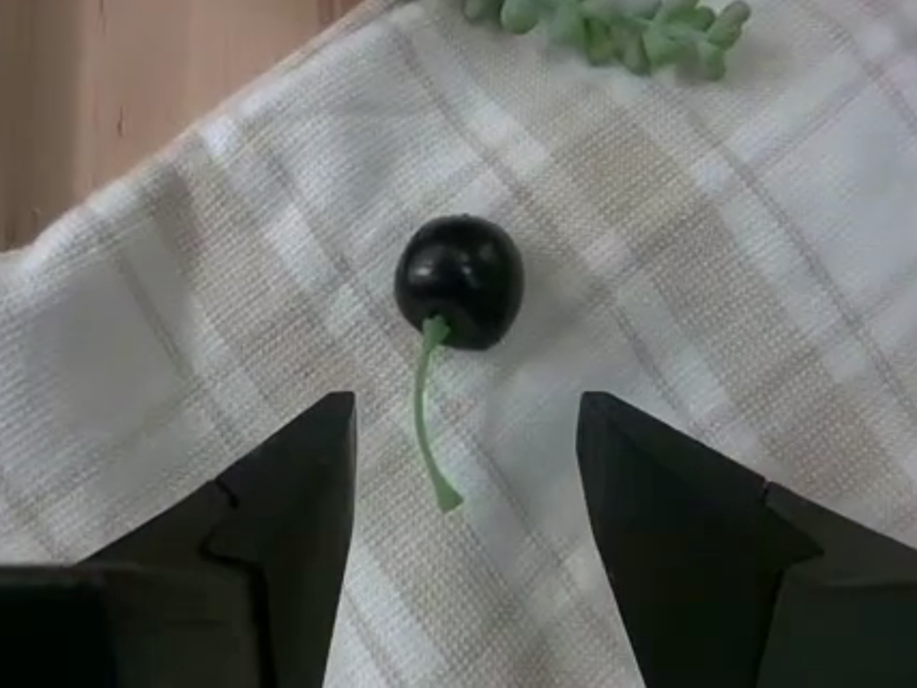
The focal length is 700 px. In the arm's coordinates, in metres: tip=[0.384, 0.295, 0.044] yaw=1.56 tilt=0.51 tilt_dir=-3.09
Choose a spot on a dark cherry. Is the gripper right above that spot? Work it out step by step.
Dark cherry: pixel (458, 274)
Spot straight below the gripper: (474, 426)
Offset right in the image ~ -0.003 m
Offset up in the image ~ 0.027 m
Image right, in the arm's axes = (cos(yaw), sin(yaw)) = (cos(1.56), sin(1.56)) = (0.011, 1.000)
Image up, in the arm's axes = (-sin(yaw), cos(yaw)) = (-1.000, 0.011)
Move = offset right * image right + offset up * image up = -0.003 * (0.011, 1.000) + 0.027 * (-1.000, 0.011) = (-0.027, -0.003) m
Goal = tip + move = (0.384, 0.295) + (-0.027, -0.003) = (0.357, 0.292) m
Distance to move = sqrt((-0.027)**2 + (-0.003)**2) = 0.027 m
Lined up (within 0.02 m)? 0.027 >= 0.02, so no
